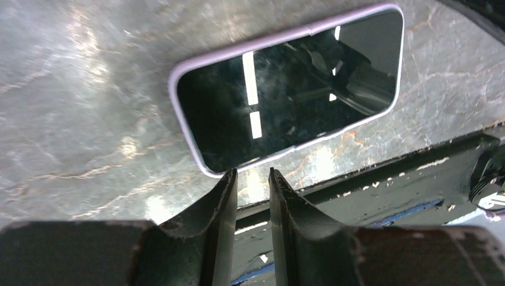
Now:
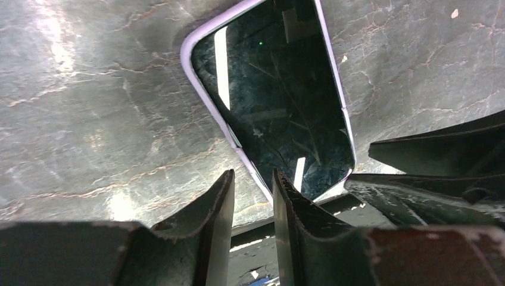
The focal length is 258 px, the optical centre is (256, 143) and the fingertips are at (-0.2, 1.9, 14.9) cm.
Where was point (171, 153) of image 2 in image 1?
[158, 132]
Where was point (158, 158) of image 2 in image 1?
[147, 138]
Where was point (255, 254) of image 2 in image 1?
[262, 238]
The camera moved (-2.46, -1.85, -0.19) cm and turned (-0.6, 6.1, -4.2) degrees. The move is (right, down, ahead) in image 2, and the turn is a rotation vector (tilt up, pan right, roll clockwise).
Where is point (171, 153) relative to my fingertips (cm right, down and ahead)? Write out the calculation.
Match in image 1: (158, 132)
Lens distortion: small
Without the rotation = (158, 132) rotated by (0.6, -6.1, 4.2) degrees = (126, 120)
Parallax in x = 126 − 171 = -45 px
Pixels from centre = 126 − 256 = -130 px
Depth = (focal length × move right − pixels from centre × move ahead) ÷ parallax = (258 × (-2.46) − (-130) × (-0.19)) ÷ (-45) = (-634.68 − 24.7) ÷ (-45) = -659.38 ÷ (-45) = 14.7 cm
Right of the camera = (x − centre x) × depth ÷ focal length = (171 − 256) × 14.7 ÷ 258 = -4.8 cm
Down from the camera = (y − centre y) × depth ÷ focal length = (153 − 143) × 14.7 ÷ 258 = 0.6 cm
Offset = (right, down, depth) − fingertips = (-4.8, 0.6, 14.7) − (-0.2, 1.9, 14.9) = (-4.6, -1.3, -0.2) cm
If I closed now, would that point be between the fingertips? maybe
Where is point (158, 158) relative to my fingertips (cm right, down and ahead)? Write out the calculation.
Match in image 1: (147, 138)
Lens distortion: small
Without the rotation = (147, 138) rotated by (0.6, -6.1, 4.2) degrees = (114, 126)
Parallax in x = 114 − 158 = -44 px
Pixels from centre = 114 − 256 = -142 px
Depth = (focal length × move right − pixels from centre × move ahead) ÷ parallax = (258 × (-2.46) − (-142) × (-0.19)) ÷ (-44) = (-634.68 − 26.98) ÷ (-44) = -661.66 ÷ (-44) = 15.0 cm
Right of the camera = (x − centre x) × depth ÷ focal length = (158 − 256) × 15.0 ÷ 258 = -5.7 cm
Down from the camera = (y − centre y) × depth ÷ focal length = (158 − 143) × 15.0 ÷ 258 = 0.9 cm
Offset = (right, down, depth) − fingertips = (-5.7, 0.9, 15.0) − (-0.2, 1.9, 14.9) = (-5.5, -1.0, 0.1) cm
If I closed now, would that point be between the fingertips? no
